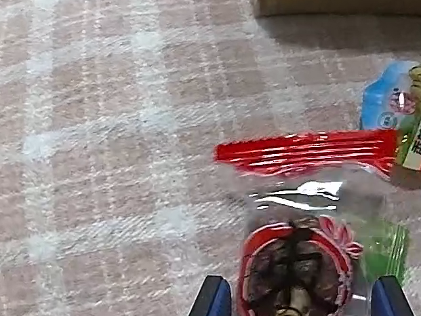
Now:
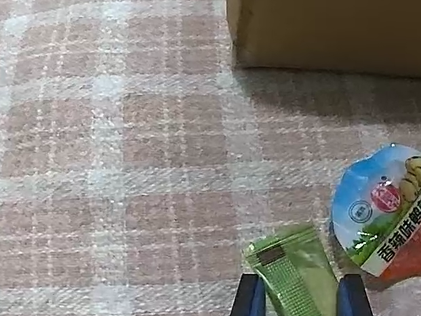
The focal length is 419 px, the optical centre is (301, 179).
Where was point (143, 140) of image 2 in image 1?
[187, 80]
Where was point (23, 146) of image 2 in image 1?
[71, 100]
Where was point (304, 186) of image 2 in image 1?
[334, 105]
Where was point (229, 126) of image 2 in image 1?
[261, 62]
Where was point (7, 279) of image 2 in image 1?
[69, 220]
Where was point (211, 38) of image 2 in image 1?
out of view
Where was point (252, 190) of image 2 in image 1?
[290, 112]
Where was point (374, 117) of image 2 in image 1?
[382, 47]
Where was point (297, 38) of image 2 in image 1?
out of view
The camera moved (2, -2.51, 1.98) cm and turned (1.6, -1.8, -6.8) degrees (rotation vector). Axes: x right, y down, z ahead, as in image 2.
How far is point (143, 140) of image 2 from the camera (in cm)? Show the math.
Match in image 1: (187, 80)
Lens distortion: too large to triangulate
Depth by eye ≈ 13.7 cm
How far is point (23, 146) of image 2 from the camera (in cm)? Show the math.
Match in image 1: (71, 100)
Lens distortion: too large to triangulate
Depth by eye ≈ 12.7 cm
